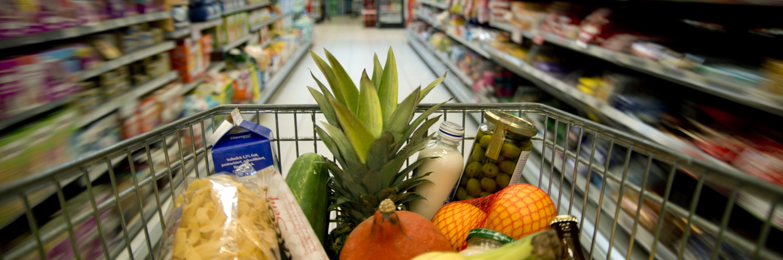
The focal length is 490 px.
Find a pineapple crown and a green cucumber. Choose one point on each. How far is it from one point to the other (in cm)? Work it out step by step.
Pineapple crown: pixel (370, 136), depth ≈ 52.9 cm
Green cucumber: pixel (311, 190), depth ≈ 60.5 cm
Gap in the image plane ≈ 10.1 cm
Depth gap = 60.5 - 52.9 = 7.6 cm
Straight-line distance = √(gap in the image plane² + depth gap²) = √(10.1² + 7.6²) = 12.6 cm
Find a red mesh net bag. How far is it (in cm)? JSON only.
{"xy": [496, 214], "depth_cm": 55.1}
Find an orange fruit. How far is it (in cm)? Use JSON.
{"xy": [520, 211], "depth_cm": 53.5}
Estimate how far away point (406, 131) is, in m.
0.573
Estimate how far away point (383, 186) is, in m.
0.583
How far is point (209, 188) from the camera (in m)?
0.470
